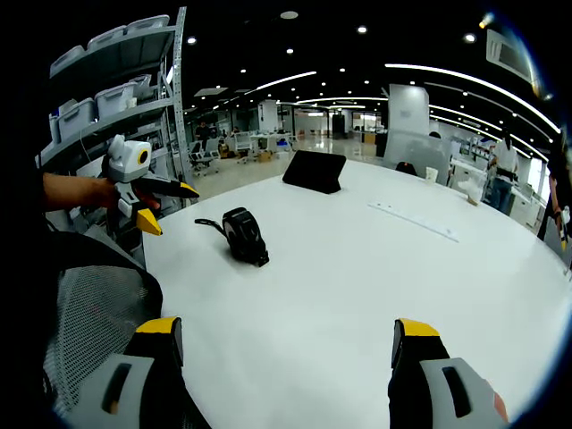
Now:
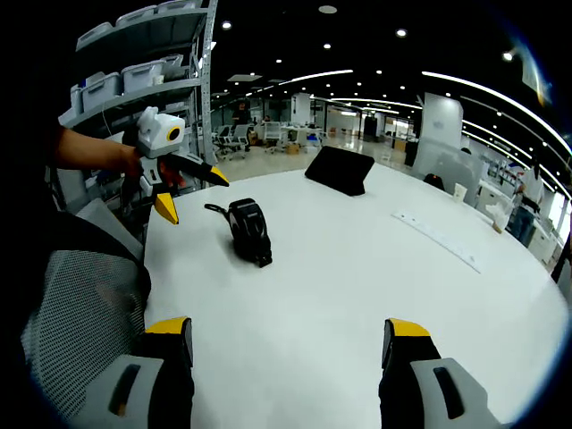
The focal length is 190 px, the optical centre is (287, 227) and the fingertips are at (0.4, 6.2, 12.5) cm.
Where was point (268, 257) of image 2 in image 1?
[265, 257]
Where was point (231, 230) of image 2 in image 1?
[227, 238]
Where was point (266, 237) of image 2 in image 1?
[261, 239]
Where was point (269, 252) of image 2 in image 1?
[265, 252]
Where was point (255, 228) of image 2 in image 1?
[251, 232]
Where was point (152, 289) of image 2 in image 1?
[163, 299]
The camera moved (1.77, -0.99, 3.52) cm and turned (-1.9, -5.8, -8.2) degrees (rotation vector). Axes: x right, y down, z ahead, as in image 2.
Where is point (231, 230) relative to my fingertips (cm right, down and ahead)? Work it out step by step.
Match in image 1: (227, 238)
Lens distortion: too large to triangulate
Depth by eye: about 32.9 cm
Right of the camera: about -10.0 cm
Down from the camera: about 0.5 cm
From the fingertips = (right, down, depth) - fingertips = (-10.0, 0.5, 32.9) - (0.4, 6.2, 12.5) = (-10.4, -5.7, 20.4) cm
Between the fingers? no
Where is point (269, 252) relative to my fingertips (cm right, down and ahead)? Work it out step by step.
Match in image 1: (265, 252)
Lens distortion: too large to triangulate
Depth by eye: about 29.5 cm
Right of the camera: about -2.9 cm
Down from the camera: about 4.0 cm
From the fingertips = (right, down, depth) - fingertips = (-2.9, 4.0, 29.5) - (0.4, 6.2, 12.5) = (-3.3, -2.2, 17.0) cm
Between the fingers? no
